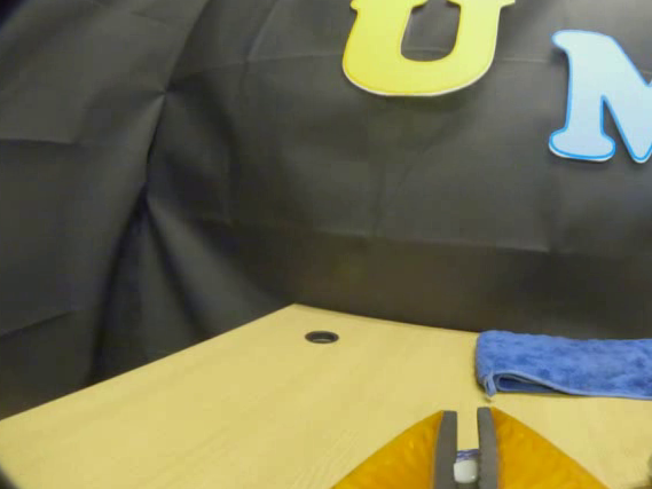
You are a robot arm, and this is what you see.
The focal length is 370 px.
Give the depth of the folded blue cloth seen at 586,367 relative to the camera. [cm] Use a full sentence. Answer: The range from the camera to the folded blue cloth seen at 586,367 is 40.3 centimetres.
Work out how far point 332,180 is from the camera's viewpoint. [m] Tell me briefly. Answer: The distance from the camera to point 332,180 is 0.715 metres.
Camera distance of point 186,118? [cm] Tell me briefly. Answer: The depth of point 186,118 is 78.5 centimetres.
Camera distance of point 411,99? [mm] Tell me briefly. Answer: The z-distance from the camera to point 411,99 is 654 millimetres.
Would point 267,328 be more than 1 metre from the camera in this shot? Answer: No
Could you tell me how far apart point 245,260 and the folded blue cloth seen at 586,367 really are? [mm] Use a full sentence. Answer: Measured point to point, point 245,260 and the folded blue cloth seen at 586,367 are 708 millimetres apart.
